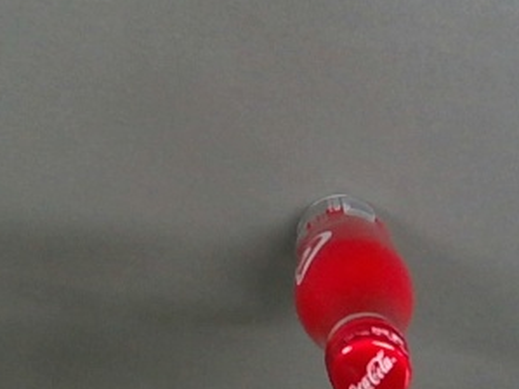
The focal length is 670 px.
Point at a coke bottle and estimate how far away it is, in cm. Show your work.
Pixel: (356, 299)
Edge pixels: (295, 303), (412, 303)
Apparent size = 412 - 295 = 117 px
Physical size ~ 4.7 cm
Distance from the camera = focal length * physical size / apparent size = 670 * 4.7 / 117 = 26.9 cm
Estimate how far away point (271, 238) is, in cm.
40.0
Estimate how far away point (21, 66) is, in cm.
38.5
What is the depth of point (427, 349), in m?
0.410
